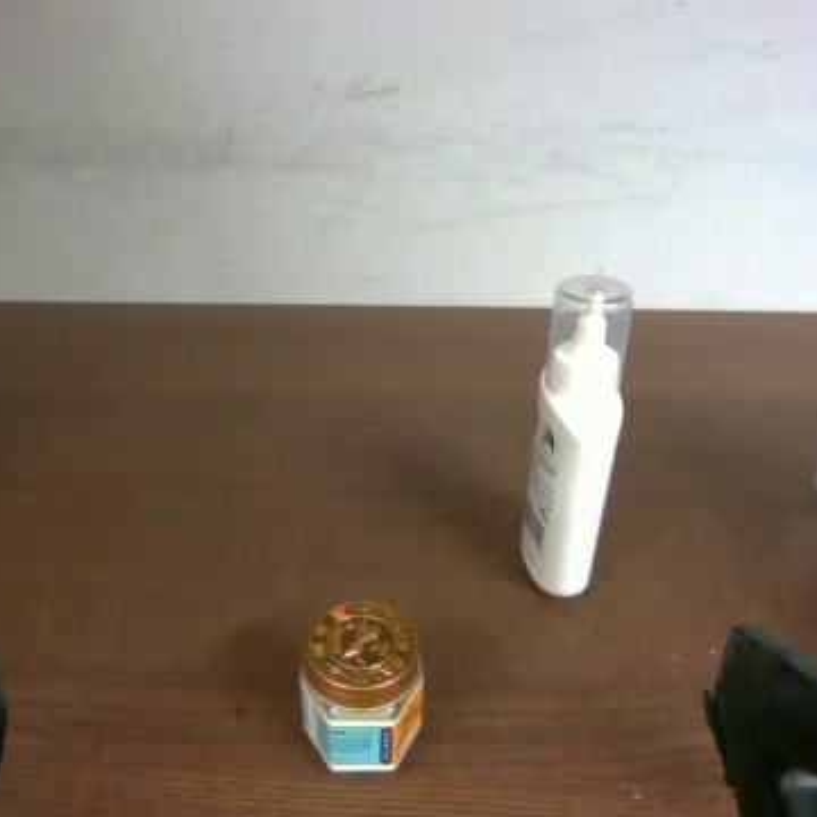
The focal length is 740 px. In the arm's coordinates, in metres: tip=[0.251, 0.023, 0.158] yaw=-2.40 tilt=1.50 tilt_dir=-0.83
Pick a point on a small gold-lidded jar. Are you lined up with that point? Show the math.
Small gold-lidded jar: pixel (359, 679)
Where the gripper would land if lowered straight down: below the picture
Gap right in the picture ≈ -0.003 m
Gap up in the picture ≈ 0.102 m
Picture right, in the arm's axes = (cos(yaw), sin(yaw)) = (cos(-2.40), sin(-2.40)) = (-0.737, -0.675)
Picture up, in the arm's axes = (-sin(yaw), cos(yaw)) = (0.675, -0.737)
Move = gap right × picture right + gap up × picture up = -0.003 × (-0.737, -0.675) + 0.102 × (0.675, -0.737) = (0.071, -0.073) m
Target = tip + move = (0.251, 0.023) + (0.071, -0.073) = (0.322, -0.050) m
Distance to move = √(0.071² + (-0.073)²) = 0.102 m
Lined up (within 0.02 m)? 0.102 ≥ 0.02, so no
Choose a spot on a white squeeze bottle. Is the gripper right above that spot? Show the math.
White squeeze bottle: pixel (582, 409)
Where the gripper would land if lowered straight down: below the picture
Gap right in the picture ≈ 0.086 m
Gap up in the picture ≈ 0.190 m
Picture right, in the arm's axes = (cos(yaw), sin(yaw)) = (cos(-2.40), sin(-2.40)) = (-0.737, -0.675)
Picture up, in the arm's axes = (-sin(yaw), cos(yaw)) = (0.675, -0.737)
Move = gap right × picture right + gap up × picture up = 0.086 × (-0.737, -0.675) + 0.190 × (0.675, -0.737) = (0.065, -0.198) m
Target = tip + move = (0.251, 0.023) + (0.065, -0.198) = (0.316, -0.175) m
Distance to move = √(0.065² + (-0.198)²) = 0.208 m
Lined up (within 0.02 m)? 0.208 ≥ 0.02, so no
